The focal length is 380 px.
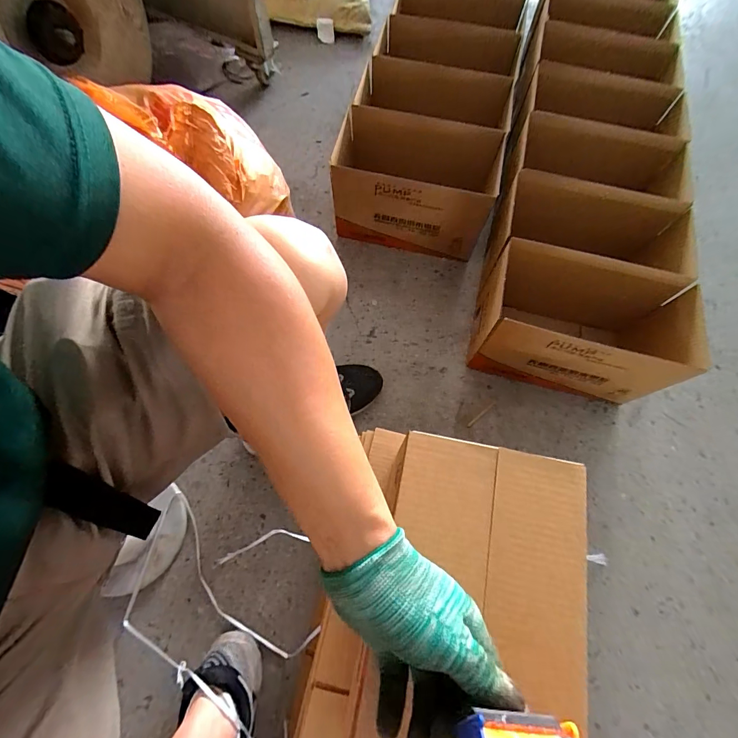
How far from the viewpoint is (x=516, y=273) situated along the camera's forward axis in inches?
29.81

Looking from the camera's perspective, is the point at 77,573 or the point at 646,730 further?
the point at 646,730

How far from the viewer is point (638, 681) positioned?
628mm

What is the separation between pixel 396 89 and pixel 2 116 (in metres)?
0.98

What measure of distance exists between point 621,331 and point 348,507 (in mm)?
819

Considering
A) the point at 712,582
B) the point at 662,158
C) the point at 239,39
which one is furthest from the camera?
the point at 239,39

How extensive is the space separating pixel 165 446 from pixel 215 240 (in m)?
0.27

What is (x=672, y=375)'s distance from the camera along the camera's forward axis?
0.62 m

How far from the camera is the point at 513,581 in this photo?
336 millimetres

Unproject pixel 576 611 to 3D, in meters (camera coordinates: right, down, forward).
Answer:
(0.177, 0.207, 0.329)

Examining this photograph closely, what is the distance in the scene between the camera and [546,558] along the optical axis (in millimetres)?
342

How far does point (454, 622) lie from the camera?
24.2 cm

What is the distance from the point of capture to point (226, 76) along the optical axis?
1.09 m

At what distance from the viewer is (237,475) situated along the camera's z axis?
740mm

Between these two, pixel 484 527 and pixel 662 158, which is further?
pixel 662 158

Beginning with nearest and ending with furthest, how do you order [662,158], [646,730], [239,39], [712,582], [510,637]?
[510,637]
[646,730]
[712,582]
[662,158]
[239,39]

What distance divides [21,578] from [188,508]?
0.43 metres

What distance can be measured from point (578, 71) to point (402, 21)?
443 mm

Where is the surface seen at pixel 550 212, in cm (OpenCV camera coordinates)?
(38.2, -33.1, 77.0)

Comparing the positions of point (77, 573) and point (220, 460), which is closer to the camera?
point (77, 573)

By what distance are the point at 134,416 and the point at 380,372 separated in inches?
20.42

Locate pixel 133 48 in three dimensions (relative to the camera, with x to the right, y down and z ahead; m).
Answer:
(-0.509, -0.694, 0.794)

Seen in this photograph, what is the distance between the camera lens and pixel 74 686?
35.9cm
